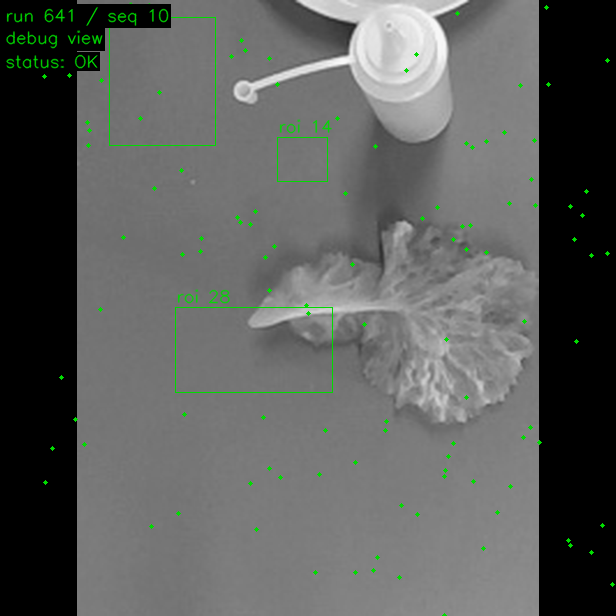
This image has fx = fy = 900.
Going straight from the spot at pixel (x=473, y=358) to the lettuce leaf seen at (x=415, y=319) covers 4 centimetres.
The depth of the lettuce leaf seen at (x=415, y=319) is 54 centimetres.
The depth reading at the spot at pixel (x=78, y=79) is 62 centimetres.
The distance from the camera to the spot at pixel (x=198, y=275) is 60 centimetres.
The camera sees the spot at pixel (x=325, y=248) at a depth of 58 centimetres.
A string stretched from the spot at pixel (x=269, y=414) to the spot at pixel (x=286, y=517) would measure 7 centimetres.
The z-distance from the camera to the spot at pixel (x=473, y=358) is 55 centimetres.
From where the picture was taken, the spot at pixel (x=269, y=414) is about 59 centimetres away.
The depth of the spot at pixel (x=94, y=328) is 61 centimetres.
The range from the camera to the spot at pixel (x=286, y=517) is 58 centimetres.
